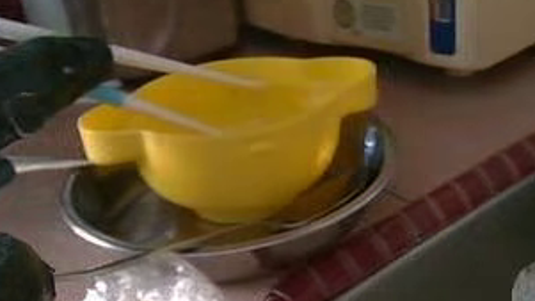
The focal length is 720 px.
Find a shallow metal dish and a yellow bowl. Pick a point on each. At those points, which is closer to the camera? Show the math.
Shallow metal dish: at (109, 205), depth ≈ 35.9 cm
Yellow bowl: at (240, 175), depth ≈ 30.8 cm
Compare the depths: 30.8 < 35.9
Answer: yellow bowl
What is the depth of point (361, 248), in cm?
32.6
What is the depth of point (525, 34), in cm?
42.7
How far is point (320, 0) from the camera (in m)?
0.48
